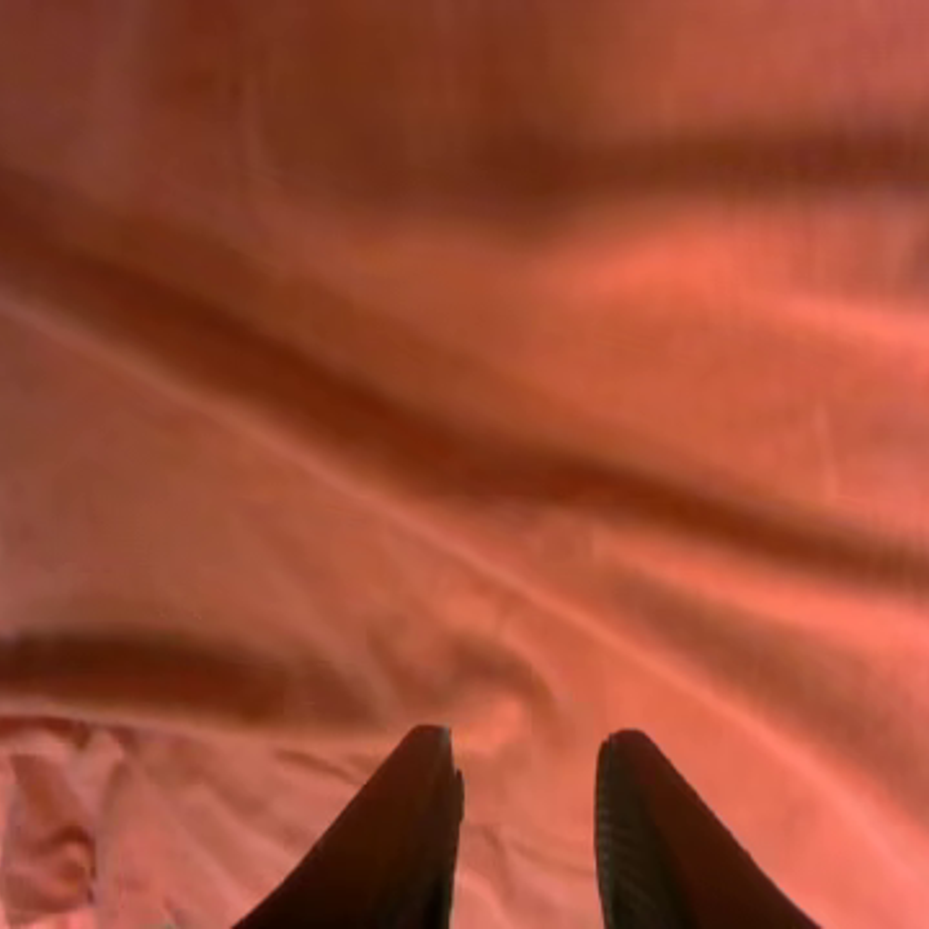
- tool tip to the red cloth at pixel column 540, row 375 (inches): 4
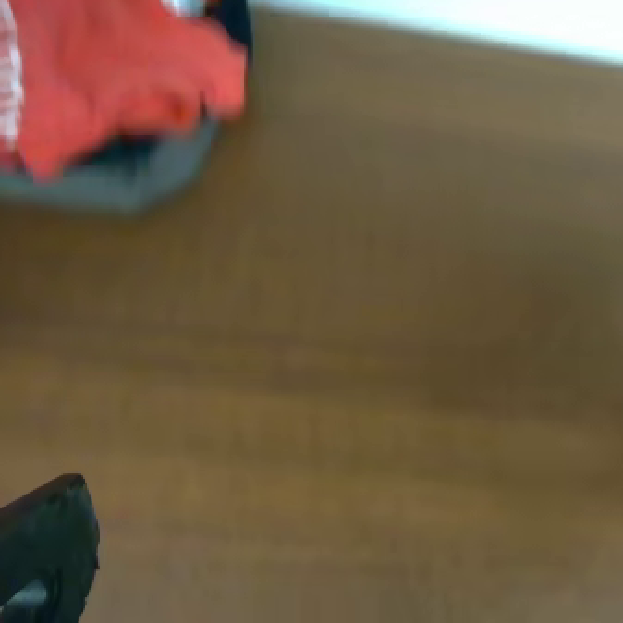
- tool tip to the red cloth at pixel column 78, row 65 (inches): 17
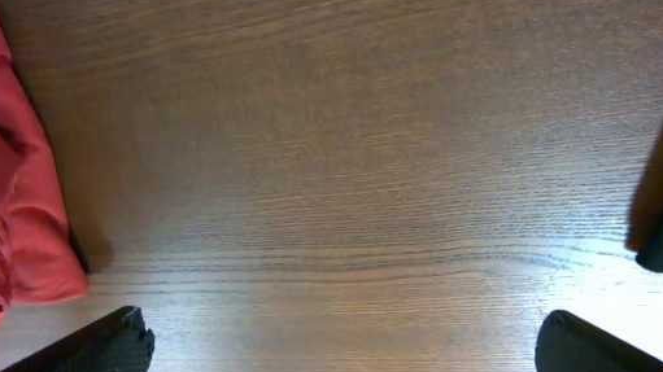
- tool tip to the red cloth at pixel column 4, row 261 (inches): 13
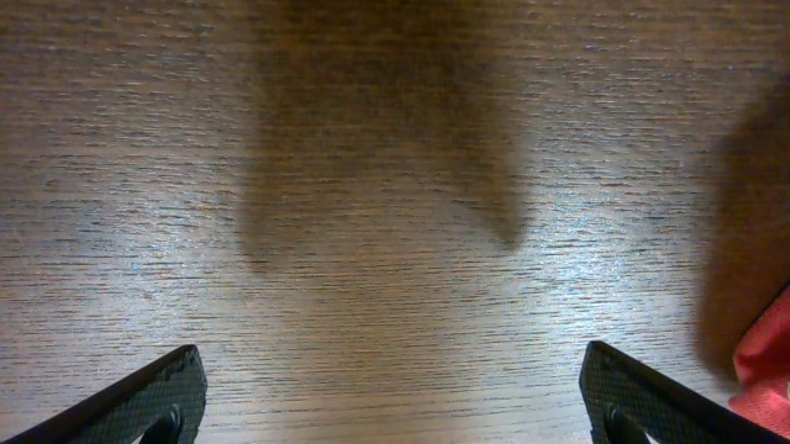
- tool tip to the red cloth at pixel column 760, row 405 (inches): 5
